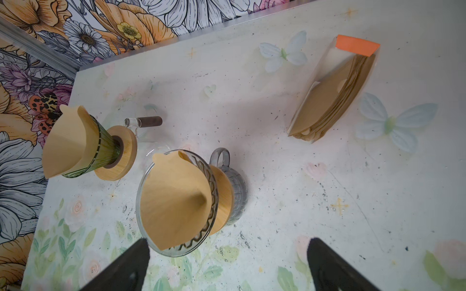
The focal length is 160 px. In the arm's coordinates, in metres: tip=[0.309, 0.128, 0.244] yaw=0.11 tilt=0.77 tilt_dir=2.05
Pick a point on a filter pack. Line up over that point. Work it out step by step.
Filter pack: at (330, 101)
Where the gripper would land: (268, 211)
Gap right in the picture ≈ 0.110 m
Gap up in the picture ≈ 0.158 m
Picture right, in the arm's axes = (cos(yaw), sin(yaw)) = (cos(0.11), sin(0.11)) = (0.994, 0.110)
Picture up, in the arm's axes = (-sin(yaw), cos(yaw)) = (-0.110, 0.994)
Move = gap right × picture right + gap up × picture up = 0.110 × (0.994, 0.110) + 0.158 × (-0.110, 0.994) = (0.092, 0.169) m
Goal = tip + move = (0.309, 0.128) + (0.092, 0.169) = (0.401, 0.297) m
Distance to move = √(0.092² + 0.169²) = 0.192 m
Already lined up (within 0.02 m)? 0.192 ≥ 0.02, so no
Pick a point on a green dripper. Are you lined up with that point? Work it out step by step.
Green dripper: at (101, 153)
Where the gripper would land: (268, 211)
Gap right in the picture ≈ -0.227 m
Gap up in the picture ≈ 0.088 m
Picture right, in the arm's axes = (cos(yaw), sin(yaw)) = (cos(0.11), sin(0.11)) = (0.994, 0.110)
Picture up, in the arm's axes = (-sin(yaw), cos(yaw)) = (-0.110, 0.994)
Move = gap right × picture right + gap up × picture up = -0.227 × (0.994, 0.110) + 0.088 × (-0.110, 0.994) = (-0.235, 0.063) m
Goal = tip + move = (0.309, 0.128) + (-0.235, 0.063) = (0.074, 0.191) m
Distance to move = √((-0.235)² + 0.063²) = 0.243 m
Lined up (within 0.02 m)? 0.243 ≥ 0.02, so no
